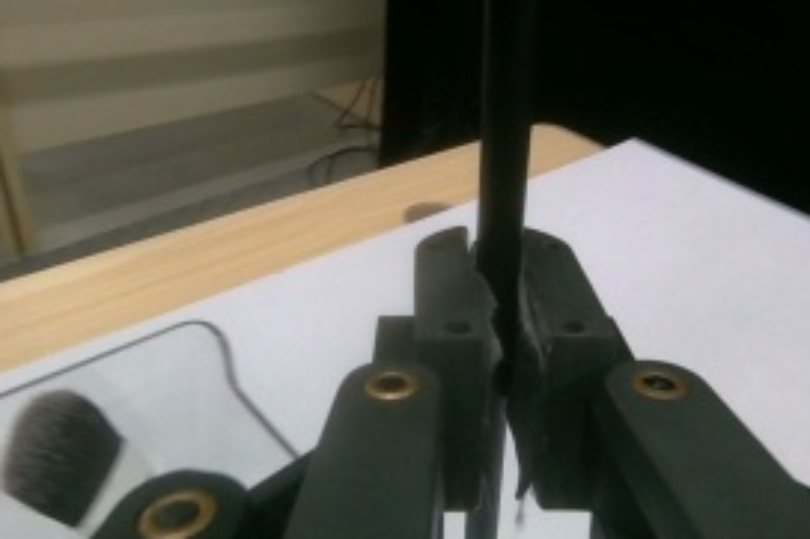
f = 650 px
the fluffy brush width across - 1.9 centimeters
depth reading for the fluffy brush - 11.5 centimeters
